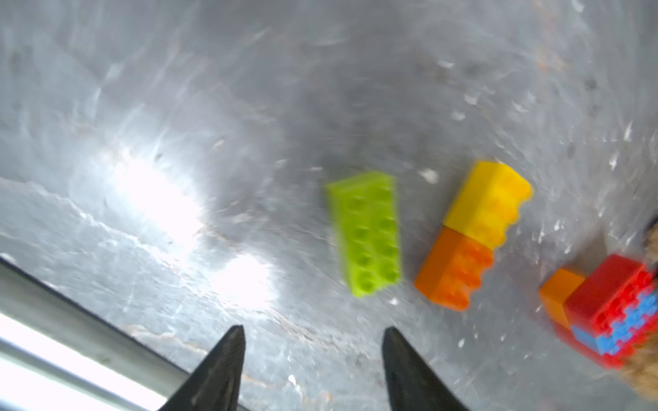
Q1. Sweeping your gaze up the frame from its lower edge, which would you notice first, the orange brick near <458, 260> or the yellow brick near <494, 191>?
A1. the orange brick

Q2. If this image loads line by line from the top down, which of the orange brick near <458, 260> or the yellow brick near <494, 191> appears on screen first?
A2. the yellow brick

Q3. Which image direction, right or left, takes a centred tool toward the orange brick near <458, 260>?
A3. right

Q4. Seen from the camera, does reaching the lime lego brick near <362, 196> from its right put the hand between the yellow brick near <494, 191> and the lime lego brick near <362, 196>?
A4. yes

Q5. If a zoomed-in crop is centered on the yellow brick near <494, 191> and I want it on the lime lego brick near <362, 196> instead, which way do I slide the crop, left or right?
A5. left

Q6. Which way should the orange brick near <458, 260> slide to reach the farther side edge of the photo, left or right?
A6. left

